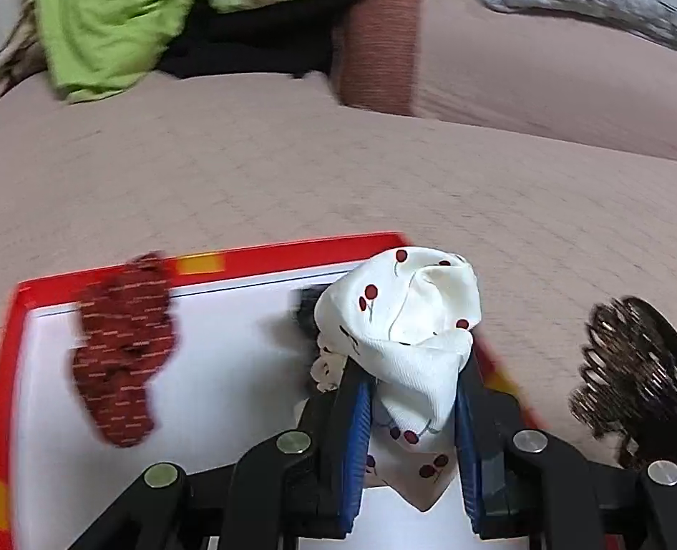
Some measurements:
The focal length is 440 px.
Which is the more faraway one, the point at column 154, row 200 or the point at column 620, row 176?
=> The point at column 620, row 176
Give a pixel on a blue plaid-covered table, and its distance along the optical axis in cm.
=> The camera can't see the blue plaid-covered table from here.
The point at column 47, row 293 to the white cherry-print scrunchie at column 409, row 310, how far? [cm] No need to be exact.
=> About 24 centimeters
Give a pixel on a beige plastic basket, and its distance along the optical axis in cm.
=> I can't see the beige plastic basket here.
